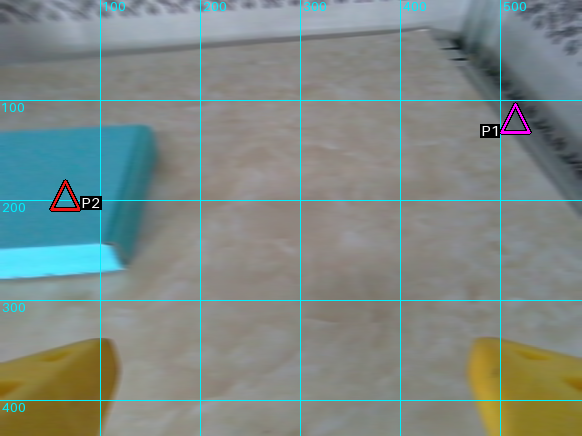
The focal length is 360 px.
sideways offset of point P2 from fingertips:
left 16.6 centimeters
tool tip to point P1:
42.4 centimeters
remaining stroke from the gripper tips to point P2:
17.4 centimeters
